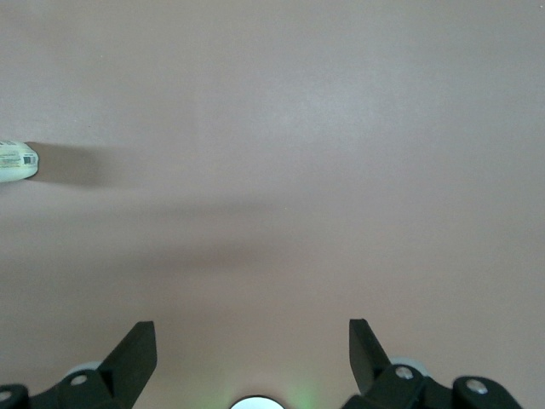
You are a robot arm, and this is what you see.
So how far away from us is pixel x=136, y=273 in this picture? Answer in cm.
It's 68 centimetres away.
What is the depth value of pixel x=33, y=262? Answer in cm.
I'd say 67 centimetres.
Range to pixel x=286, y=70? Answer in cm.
It's about 60 centimetres away.
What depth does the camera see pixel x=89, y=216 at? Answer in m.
Roughly 0.66 metres from the viewpoint.
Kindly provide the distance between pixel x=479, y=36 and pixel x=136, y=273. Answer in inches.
About 31 inches.
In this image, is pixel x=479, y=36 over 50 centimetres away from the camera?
yes
